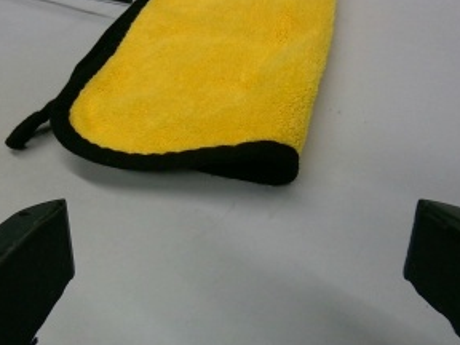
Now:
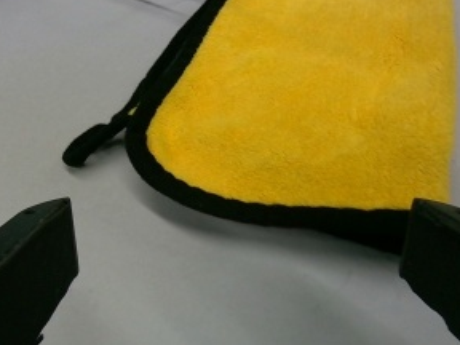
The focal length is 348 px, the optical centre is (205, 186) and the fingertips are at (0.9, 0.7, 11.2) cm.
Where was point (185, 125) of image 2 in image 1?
[103, 102]
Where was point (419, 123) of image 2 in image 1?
[286, 77]
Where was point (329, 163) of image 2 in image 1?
[212, 116]
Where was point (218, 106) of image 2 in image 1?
[133, 85]
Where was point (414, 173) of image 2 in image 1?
[275, 113]
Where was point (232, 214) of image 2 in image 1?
[133, 165]
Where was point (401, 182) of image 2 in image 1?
[264, 122]
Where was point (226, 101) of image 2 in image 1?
[140, 80]
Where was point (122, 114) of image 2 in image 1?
[53, 100]
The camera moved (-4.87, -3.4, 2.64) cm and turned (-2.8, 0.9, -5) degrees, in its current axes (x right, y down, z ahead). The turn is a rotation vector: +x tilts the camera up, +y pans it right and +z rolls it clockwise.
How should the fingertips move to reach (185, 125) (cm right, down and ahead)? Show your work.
Match in image 1: (103, 102)
Lens distortion: small
Without the rotation = (103, 102) rotated by (2.8, -0.9, 5) degrees = (104, 74)
Parallax in x = 104 - 185 = -81 px
Pixels from centre = 104 - 205 = -101 px
Depth = (focal length × move right - pixels from centre × move ahead) / parallax = (348 × (-4.87) - (-101) × 2.64) / (-81) = (-1694.76 - (-266.64)) / (-81) = -1428.12 / (-81) = 17.6 cm
Right of the camera = (x - centre x) × depth / focal length = (185 - 205) × 17.6 / 348 = -1.0 cm
Down from the camera = (y - centre y) × depth / focal length = (125 - 186) × 17.6 / 348 = -3.1 cm
Offset = (right, down, depth) - fingertips = (-1.0, -3.1, 17.6) - (0.9, 0.7, 11.2) = (-1.9, -3.8, 6.4) cm
Between the fingers? no
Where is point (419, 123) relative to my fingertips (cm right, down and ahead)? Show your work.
Match in image 1: (286, 77)
Lens distortion: small
Without the rotation = (286, 77) rotated by (2.8, -0.9, 5) degrees = (292, 66)
Parallax in x = 292 - 419 = -127 px
Pixels from centre = 292 - 205 = 87 px
Depth = (focal length × move right - pixels from centre × move ahead) / parallax = (348 × (-4.87) - 87 × 2.64) / (-127) = (-1694.76 - 229.68) / (-127) = -1924.44 / (-127) = 15.2 cm
Right of the camera = (x - centre x) × depth / focal length = (419 - 205) × 15.2 / 348 = 9.3 cm
Down from the camera = (y - centre y) × depth / focal length = (123 - 186) × 15.2 / 348 = -2.8 cm
Offset = (right, down, depth) - fingertips = (9.3, -2.8, 15.2) - (0.9, 0.7, 11.2) = (8.4, -3.5, 4.0) cm
Between the fingers? no
